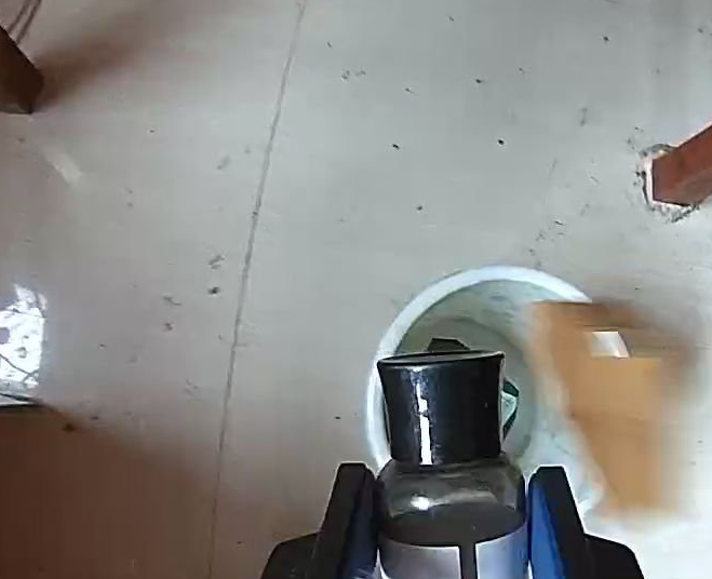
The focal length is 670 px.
Pixel (375, 499) and pixel (354, 311): which of them is farther from the lens? -> Farther: pixel (354, 311)
Can you measure pixel (234, 457) to pixel (417, 253)? -> Estimated: 242 mm.
How far is pixel (234, 457) from where the picture was taken? -> Estimated at 556 mm.
Where along the depth axis is pixel (187, 311), counting from the camera? -> It's 574 mm away.
i need the depth for pixel (120, 452) -> I'd estimate 550 mm.
What's the camera depth reading for pixel (417, 253)? -> 595 mm.
Pixel (120, 452) to pixel (354, 311), how far? -> I get 245 mm.
Tell me how far into the scene pixel (390, 142) sits, measured from the camera. -> It's about 611 mm away.
